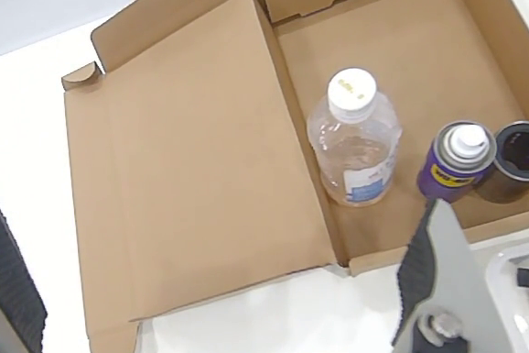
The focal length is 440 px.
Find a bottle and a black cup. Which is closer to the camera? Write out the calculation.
Bottle: pixel (355, 138), depth ~ 30.3 cm
Black cup: pixel (524, 157), depth ~ 35.0 cm
Compare the depths: 30.3 < 35.0
Closer: bottle
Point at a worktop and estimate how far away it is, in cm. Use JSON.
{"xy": [16, 138], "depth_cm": 57.8}
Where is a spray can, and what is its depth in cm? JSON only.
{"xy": [457, 160], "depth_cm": 32.4}
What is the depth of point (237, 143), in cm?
43.2
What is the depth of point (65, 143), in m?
0.553
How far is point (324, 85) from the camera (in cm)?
48.0
